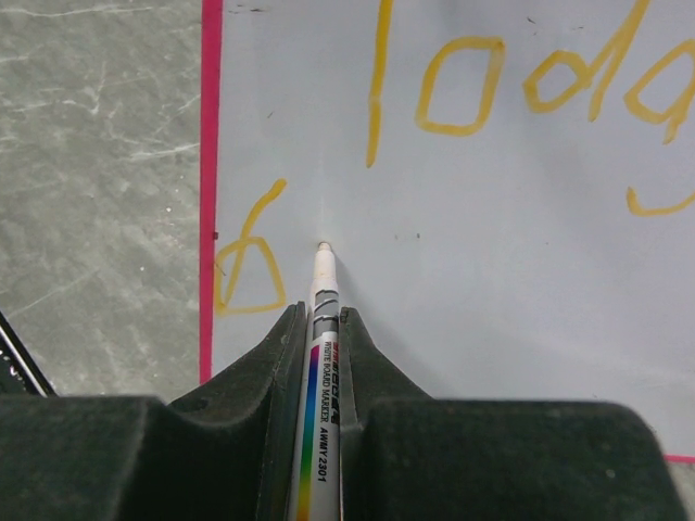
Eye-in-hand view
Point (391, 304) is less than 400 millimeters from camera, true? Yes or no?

yes

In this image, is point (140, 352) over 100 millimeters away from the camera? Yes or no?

yes

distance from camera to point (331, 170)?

170 millimeters

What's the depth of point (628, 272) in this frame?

206 millimeters

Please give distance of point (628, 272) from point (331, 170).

138 millimeters

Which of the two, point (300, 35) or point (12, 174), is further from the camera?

point (12, 174)

